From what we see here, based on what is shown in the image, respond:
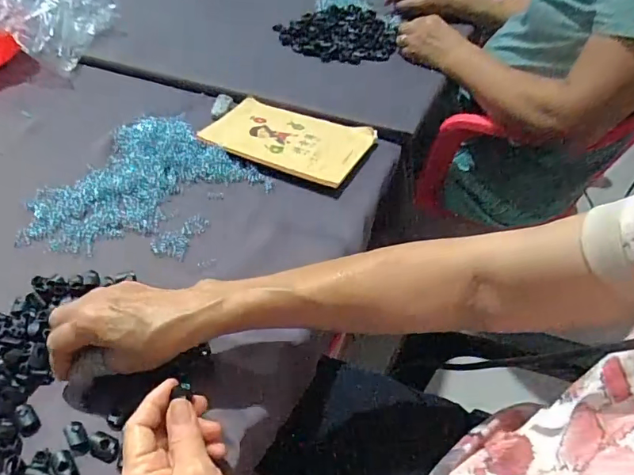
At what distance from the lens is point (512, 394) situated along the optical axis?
0.656 m

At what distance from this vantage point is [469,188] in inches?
34.55

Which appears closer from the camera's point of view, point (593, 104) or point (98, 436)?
point (98, 436)

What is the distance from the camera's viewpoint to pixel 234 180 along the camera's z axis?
59.1 centimetres

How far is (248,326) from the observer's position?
345 mm

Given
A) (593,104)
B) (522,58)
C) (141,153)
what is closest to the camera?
(141,153)

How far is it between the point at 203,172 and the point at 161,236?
122 millimetres

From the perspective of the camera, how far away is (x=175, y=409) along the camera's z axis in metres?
0.301

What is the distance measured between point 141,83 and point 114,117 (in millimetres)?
74

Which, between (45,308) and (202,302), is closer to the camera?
(202,302)

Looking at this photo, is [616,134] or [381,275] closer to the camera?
[381,275]

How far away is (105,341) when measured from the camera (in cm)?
31.8

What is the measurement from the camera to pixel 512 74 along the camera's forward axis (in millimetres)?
785

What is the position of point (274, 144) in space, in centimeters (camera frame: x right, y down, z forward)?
(-5.9, -12.4, 63.7)

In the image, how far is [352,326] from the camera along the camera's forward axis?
0.369m

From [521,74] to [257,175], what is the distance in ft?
1.509

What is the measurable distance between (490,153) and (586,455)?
2.084 ft

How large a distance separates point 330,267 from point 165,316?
13.2 cm

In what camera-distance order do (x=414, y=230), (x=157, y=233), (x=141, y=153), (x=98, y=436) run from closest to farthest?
(x=98, y=436) < (x=157, y=233) < (x=141, y=153) < (x=414, y=230)

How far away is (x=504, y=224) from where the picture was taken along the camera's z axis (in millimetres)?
910

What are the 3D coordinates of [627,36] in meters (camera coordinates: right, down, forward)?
(0.374, -0.244, 0.633)

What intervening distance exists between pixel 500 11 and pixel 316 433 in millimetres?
976

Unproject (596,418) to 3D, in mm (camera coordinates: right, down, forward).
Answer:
(154, 101, 278)
